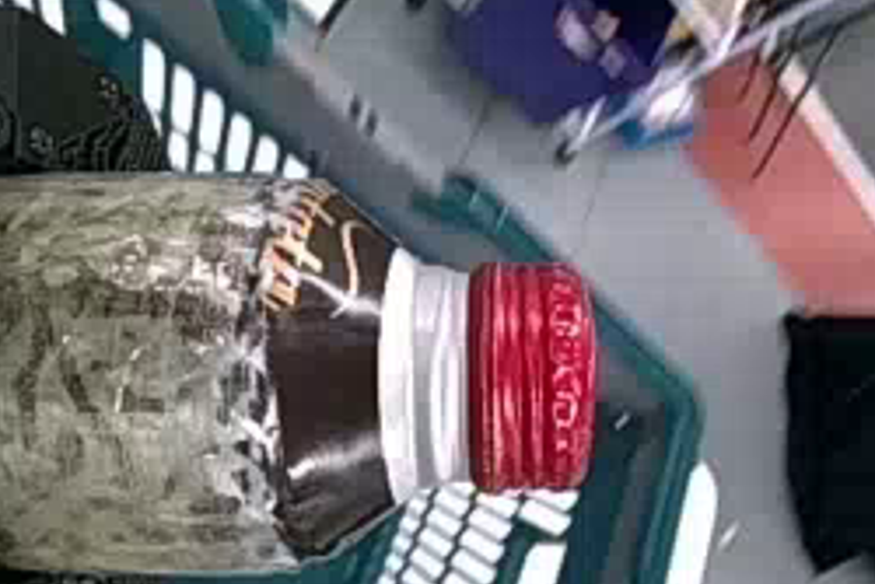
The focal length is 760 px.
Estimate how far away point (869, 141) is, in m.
3.09
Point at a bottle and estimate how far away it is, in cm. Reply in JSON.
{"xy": [159, 372], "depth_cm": 11.7}
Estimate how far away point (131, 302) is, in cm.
12.1
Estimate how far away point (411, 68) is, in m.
1.77
